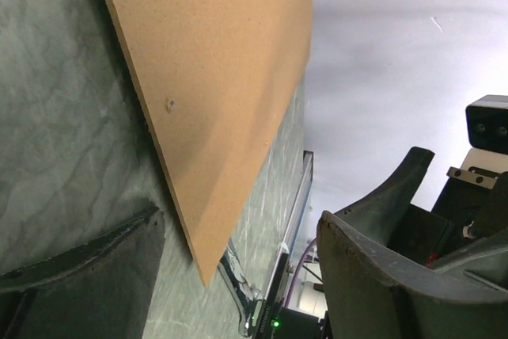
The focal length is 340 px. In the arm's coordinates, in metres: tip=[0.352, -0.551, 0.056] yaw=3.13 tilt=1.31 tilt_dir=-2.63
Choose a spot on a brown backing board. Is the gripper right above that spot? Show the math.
Brown backing board: pixel (215, 37)
Spot straight below the gripper: (190, 206)
Error right in the picture: about 0.030 m
Error up in the picture: about 0.071 m
Picture right, in the arm's axes = (cos(yaw), sin(yaw)) = (cos(3.13), sin(3.13)) = (-1.000, 0.012)
Picture up, in the arm's axes = (-sin(yaw), cos(yaw)) = (-0.012, -1.000)
Move = error right * picture right + error up * picture up = 0.030 * (-1.000, 0.012) + 0.071 * (-0.012, -1.000) = (-0.031, -0.071) m
Goal = tip + move = (0.352, -0.551) + (-0.031, -0.071) = (0.321, -0.622) m
Distance to move = sqrt((-0.031)^2 + (-0.071)^2) = 0.077 m
Lined up (within 0.02 m)? 0.077 >= 0.02, so no
